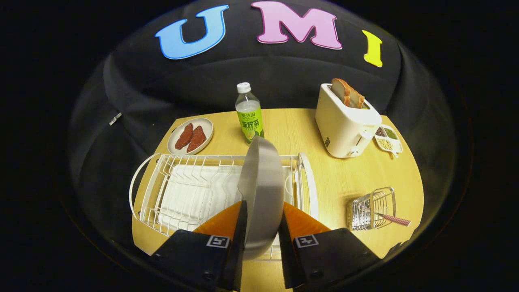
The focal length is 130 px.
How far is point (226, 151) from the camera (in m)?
0.396
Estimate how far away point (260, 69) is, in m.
0.416
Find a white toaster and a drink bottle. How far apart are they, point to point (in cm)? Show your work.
White toaster: pixel (344, 123), depth ≈ 25.0 cm
Drink bottle: pixel (249, 114), depth ≈ 29.3 cm
Offset across the image ≈ 21.5 cm
Depth offset = 29.3 - 25.0 = 4.3 cm
Straight-line distance = √(offset across the image² + depth offset²) = √(21.5² + 4.3²) = 21.9 cm
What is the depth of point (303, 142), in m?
0.386
